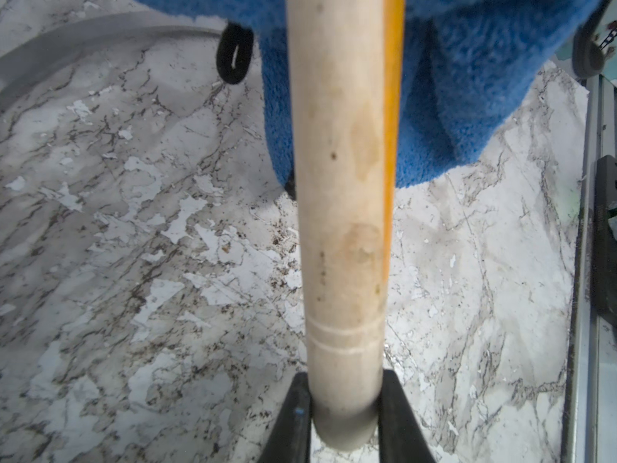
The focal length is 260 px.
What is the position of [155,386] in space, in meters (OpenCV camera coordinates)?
(-0.064, 0.062, 0.116)

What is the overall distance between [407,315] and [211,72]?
19.6 cm

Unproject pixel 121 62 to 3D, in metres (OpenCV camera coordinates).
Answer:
(-0.111, -0.095, 0.172)

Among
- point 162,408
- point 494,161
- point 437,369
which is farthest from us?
point 494,161

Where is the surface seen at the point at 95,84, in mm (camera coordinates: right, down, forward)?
(-119, -78, 163)

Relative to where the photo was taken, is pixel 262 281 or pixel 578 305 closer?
pixel 262 281

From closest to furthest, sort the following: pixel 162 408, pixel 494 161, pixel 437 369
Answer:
1. pixel 162 408
2. pixel 437 369
3. pixel 494 161

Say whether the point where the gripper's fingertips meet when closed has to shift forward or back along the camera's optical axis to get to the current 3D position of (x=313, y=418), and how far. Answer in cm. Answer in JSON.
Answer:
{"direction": "back", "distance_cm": 2.5}

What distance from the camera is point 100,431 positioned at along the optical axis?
108mm

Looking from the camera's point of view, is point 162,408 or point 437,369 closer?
point 162,408

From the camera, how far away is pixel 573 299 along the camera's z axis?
185 millimetres

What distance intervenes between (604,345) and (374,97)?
0.897 ft

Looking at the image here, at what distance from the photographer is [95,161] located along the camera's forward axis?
146 millimetres

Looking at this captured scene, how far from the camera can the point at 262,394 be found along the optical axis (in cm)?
12.2

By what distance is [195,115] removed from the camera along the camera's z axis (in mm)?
169

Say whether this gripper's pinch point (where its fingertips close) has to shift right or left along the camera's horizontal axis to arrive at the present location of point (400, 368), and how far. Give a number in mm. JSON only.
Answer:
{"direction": "right", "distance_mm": 41}

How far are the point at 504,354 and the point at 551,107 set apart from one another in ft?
0.986

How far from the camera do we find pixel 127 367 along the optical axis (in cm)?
11.7

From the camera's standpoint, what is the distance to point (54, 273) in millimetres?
125

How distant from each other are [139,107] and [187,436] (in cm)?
16.2

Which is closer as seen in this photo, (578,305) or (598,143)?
(578,305)

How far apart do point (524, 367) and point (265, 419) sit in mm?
165

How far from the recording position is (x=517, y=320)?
0.167 m

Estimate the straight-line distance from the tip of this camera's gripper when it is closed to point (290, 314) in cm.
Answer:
4.9

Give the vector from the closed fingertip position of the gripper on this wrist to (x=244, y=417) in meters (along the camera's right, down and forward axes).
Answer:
(-0.038, 0.026, 0.024)

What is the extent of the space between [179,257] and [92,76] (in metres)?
0.115

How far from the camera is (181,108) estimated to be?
0.555ft
